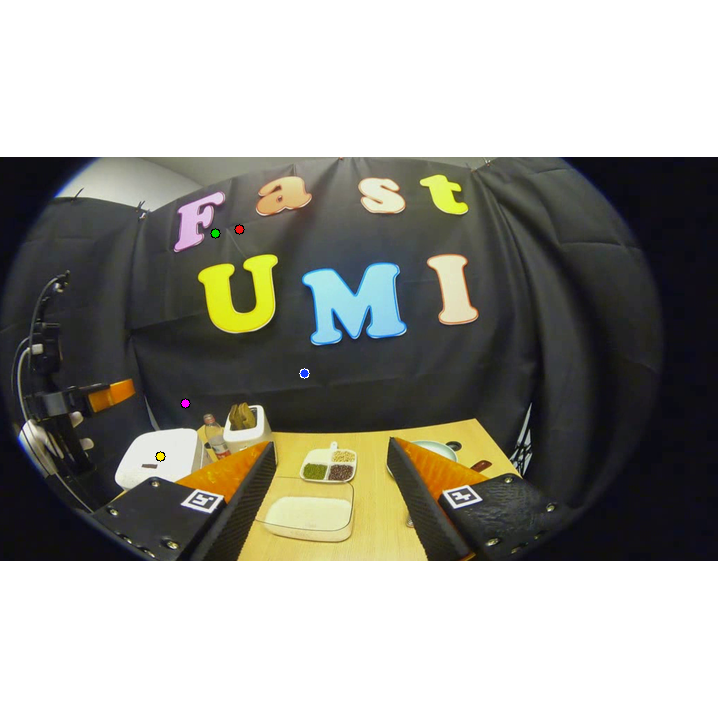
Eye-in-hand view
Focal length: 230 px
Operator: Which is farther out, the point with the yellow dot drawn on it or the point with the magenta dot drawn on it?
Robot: The point with the magenta dot drawn on it.
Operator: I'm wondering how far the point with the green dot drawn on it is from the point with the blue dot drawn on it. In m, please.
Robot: About 0.745 metres apart.
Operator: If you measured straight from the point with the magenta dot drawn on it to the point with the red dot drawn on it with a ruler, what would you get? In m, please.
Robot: They're about 0.870 metres apart.
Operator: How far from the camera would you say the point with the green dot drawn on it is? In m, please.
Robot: Estimated at 0.632 metres.
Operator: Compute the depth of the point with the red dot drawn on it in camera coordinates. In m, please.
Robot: Roughly 0.644 metres.
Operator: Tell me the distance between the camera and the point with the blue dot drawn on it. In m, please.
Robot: The point with the blue dot drawn on it sits about 0.794 metres away.
